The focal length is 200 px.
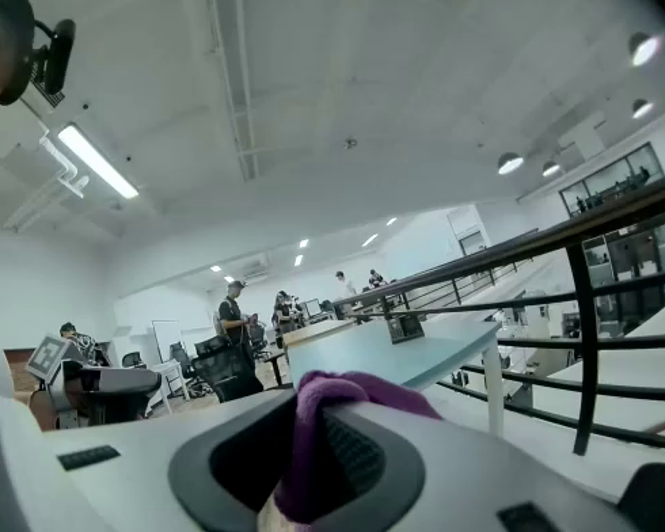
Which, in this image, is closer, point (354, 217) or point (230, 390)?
point (230, 390)

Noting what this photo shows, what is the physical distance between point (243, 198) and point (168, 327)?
339.1cm

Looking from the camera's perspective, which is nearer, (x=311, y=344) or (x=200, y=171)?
(x=311, y=344)

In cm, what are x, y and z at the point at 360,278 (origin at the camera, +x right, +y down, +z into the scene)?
(79.6, 36.0, 583.8)

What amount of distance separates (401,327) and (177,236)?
3.376m

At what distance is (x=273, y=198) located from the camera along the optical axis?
3.190m

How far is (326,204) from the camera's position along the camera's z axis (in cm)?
341.3

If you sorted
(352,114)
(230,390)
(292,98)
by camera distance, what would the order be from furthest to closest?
(352,114) → (292,98) → (230,390)

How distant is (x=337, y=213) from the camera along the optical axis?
3449mm

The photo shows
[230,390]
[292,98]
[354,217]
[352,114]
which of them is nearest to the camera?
[230,390]

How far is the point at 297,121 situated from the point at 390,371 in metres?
3.221

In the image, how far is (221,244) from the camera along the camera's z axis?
9.394ft

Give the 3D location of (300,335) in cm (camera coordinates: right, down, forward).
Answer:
(-36.7, 82.8, 230.4)

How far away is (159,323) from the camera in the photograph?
3.272 metres

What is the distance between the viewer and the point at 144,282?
2410mm

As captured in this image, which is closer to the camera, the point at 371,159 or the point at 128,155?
the point at 128,155

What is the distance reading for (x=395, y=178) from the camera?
3824mm

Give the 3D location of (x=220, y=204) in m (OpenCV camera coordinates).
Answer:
(-1.772, -1.042, 2.960)

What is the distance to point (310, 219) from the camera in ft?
10.843

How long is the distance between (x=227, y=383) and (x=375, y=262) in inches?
203.99

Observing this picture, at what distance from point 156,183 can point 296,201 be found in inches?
86.53

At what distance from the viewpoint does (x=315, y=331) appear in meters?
2.302

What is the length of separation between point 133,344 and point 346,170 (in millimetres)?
4942
